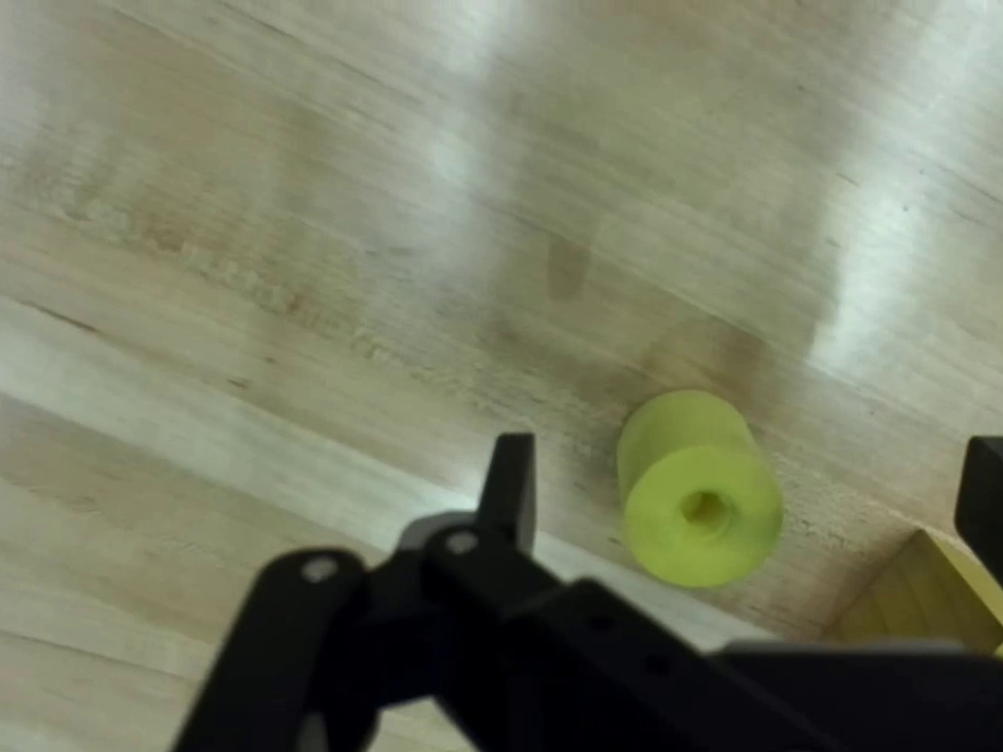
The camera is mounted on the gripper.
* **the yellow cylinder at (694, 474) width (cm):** 3
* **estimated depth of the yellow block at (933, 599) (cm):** 21
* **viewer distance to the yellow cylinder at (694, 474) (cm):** 17
